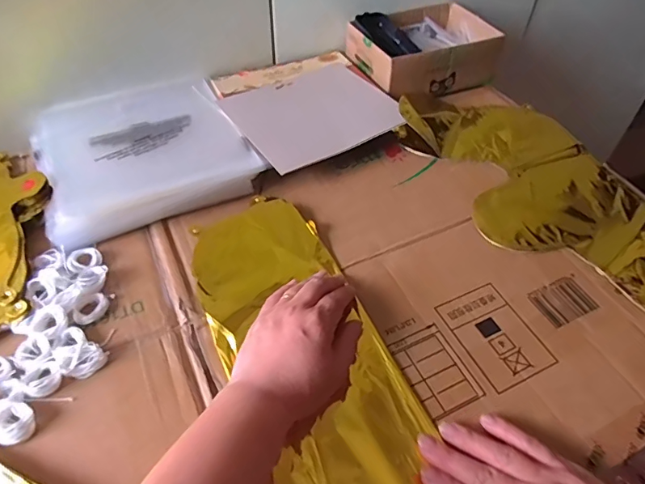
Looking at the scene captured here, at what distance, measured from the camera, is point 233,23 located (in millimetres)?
710

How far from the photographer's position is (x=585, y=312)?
43.2 cm

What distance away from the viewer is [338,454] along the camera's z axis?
0.342 meters

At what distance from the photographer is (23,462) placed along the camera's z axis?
326 mm

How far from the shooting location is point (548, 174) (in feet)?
1.785

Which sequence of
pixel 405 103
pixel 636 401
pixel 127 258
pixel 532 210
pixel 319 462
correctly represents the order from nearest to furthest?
1. pixel 319 462
2. pixel 636 401
3. pixel 127 258
4. pixel 532 210
5. pixel 405 103

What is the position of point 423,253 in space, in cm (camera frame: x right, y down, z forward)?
(10.2, 1.2, 47.0)

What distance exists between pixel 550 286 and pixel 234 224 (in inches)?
12.57

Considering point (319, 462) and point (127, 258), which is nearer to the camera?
point (319, 462)

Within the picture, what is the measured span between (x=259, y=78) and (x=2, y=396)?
0.470 meters

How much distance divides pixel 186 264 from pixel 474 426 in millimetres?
295

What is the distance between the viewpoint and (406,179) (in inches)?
21.72

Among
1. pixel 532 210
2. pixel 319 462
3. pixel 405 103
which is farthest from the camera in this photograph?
pixel 405 103

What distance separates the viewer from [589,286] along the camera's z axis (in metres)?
0.452

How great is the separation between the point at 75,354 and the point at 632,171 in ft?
6.532

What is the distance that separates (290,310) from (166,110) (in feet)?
1.177

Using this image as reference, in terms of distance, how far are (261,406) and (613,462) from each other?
267 millimetres

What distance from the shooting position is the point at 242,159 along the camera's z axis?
0.528 metres

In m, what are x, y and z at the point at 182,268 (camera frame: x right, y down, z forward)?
(-0.137, 0.026, 0.454)

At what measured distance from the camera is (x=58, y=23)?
645 millimetres

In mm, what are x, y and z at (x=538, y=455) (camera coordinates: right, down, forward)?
(153, 150, 329)

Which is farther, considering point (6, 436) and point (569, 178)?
point (569, 178)
